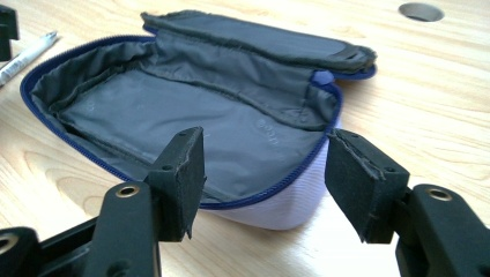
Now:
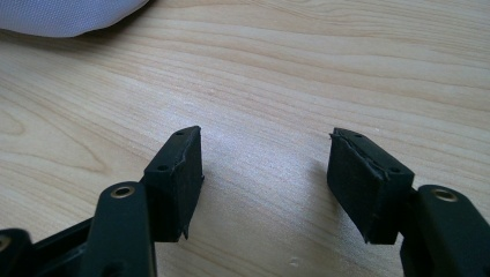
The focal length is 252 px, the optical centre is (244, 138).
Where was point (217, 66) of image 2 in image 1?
hidden
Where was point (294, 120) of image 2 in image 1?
out of view
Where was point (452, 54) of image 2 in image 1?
out of view
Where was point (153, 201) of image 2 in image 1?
on the gripper
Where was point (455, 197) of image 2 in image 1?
on the gripper
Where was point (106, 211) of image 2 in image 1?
on the gripper
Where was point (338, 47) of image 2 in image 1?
out of view
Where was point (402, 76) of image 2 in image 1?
out of view
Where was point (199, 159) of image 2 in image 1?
on the gripper
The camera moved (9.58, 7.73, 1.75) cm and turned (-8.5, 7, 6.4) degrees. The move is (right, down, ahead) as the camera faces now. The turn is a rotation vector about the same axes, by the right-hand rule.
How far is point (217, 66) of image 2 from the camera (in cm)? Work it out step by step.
Match in image 1: hidden, so can't triangulate
Depth by eye ≈ 13.9 cm
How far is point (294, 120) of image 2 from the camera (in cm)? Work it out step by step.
Match in image 1: out of view, so can't triangulate
Depth by eye ≈ 12.1 cm
